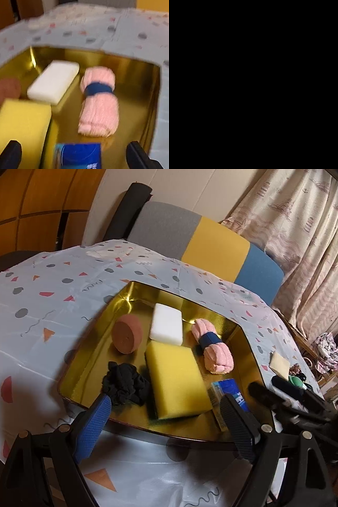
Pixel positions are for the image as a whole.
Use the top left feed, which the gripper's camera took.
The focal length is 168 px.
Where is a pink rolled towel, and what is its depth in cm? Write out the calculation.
Pixel: (98, 105)
Endpoints: (83, 100), (118, 102)
Size in the image = √((118 − 83)² + (102 − 100)²) = 35 px
True size ≈ 4.6 cm
Depth = focal length × true size ÷ size in the image = 168 × 4.6 ÷ 35 = 22.1 cm
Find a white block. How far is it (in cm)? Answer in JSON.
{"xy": [53, 85], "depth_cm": 27.4}
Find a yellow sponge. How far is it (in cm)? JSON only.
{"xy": [17, 127], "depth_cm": 20.0}
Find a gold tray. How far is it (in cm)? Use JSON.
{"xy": [140, 97], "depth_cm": 26.6}
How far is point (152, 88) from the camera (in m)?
0.271
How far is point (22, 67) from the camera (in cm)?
34.6
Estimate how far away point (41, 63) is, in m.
0.373
